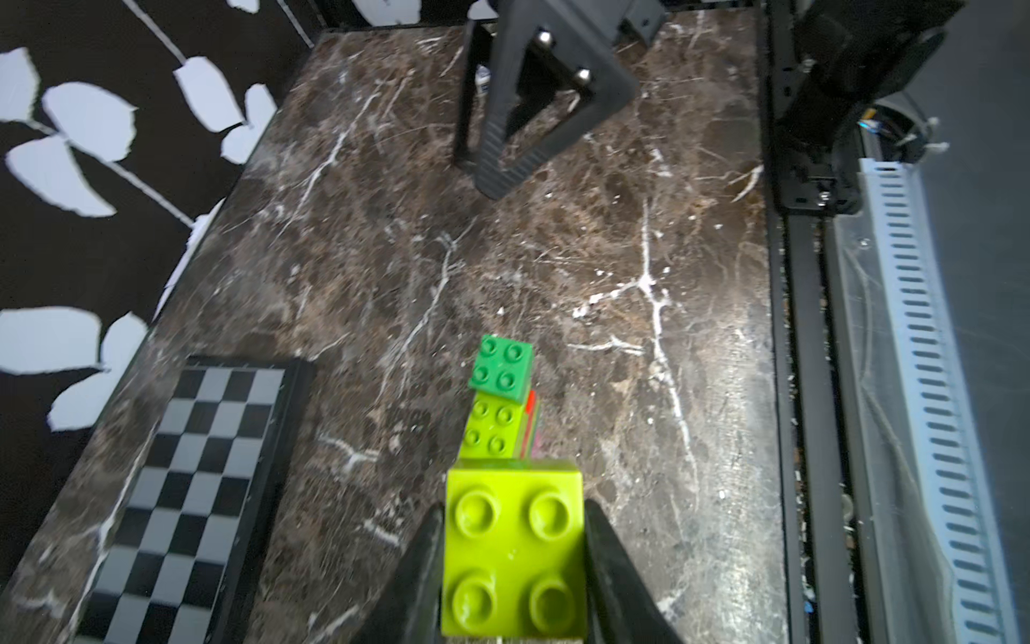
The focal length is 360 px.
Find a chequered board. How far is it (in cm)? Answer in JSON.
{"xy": [184, 544], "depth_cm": 32.0}
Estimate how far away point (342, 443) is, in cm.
36.2
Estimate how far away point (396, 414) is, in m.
0.363
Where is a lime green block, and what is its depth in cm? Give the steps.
Location: (513, 533)
Edges: (445, 547), (584, 550)
Size in pixels = √((584 − 445)² + (550 − 547)²) = 139 px
Real size ≈ 3.0 cm
Depth = focal length × real size / size in pixels = 360 × 3.0 / 139 = 7.8 cm
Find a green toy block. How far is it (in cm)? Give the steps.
Location: (502, 370)
Edges: (475, 360), (531, 376)
Size in pixels = √((531 − 475)² + (376 − 360)²) = 58 px
Real size ≈ 3.4 cm
Depth = focal length × real size / size in pixels = 360 × 3.4 / 58 = 21.1 cm
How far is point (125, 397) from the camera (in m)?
0.431
